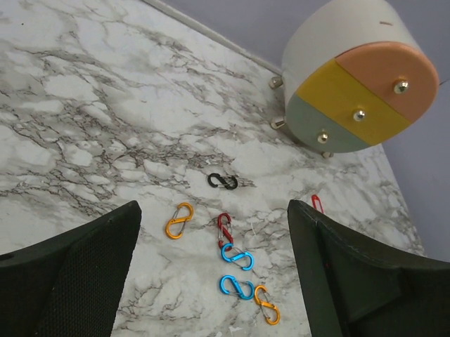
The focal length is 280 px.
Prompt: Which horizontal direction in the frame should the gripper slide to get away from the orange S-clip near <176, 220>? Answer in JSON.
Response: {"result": "right"}

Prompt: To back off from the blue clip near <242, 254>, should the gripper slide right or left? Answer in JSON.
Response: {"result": "left"}

